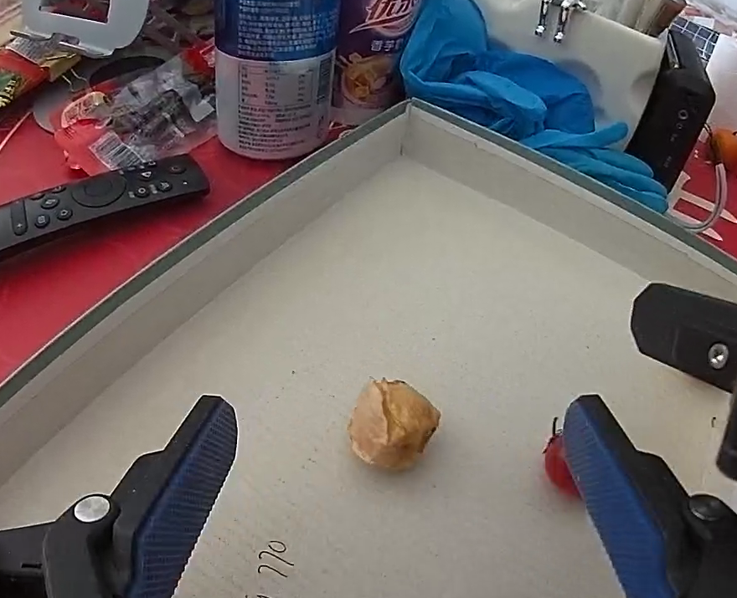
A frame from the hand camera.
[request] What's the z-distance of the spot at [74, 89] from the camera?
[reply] Depth: 30.5 centimeters.
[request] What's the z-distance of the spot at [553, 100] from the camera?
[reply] Depth: 27.2 centimeters.
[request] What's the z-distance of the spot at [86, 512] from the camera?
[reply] Depth: 7.2 centimeters.
